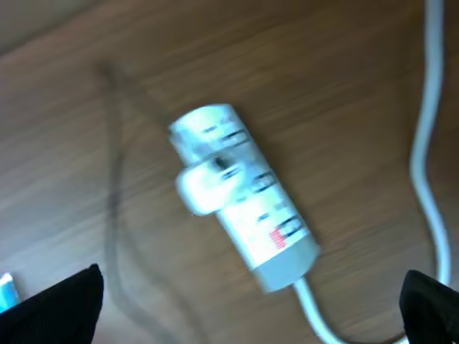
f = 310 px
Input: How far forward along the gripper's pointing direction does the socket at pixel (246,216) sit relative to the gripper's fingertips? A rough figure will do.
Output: 8 in
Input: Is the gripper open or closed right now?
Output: The gripper is open.
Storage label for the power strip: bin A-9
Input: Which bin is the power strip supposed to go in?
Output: Bin A-9
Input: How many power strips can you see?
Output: There is one power strip.
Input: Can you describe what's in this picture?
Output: A blurry view shows a white power strip with a white plug in it lying on a brown wood-look surface, with a white cord and a dark cable nearby and black gripper tips at the lower edges.
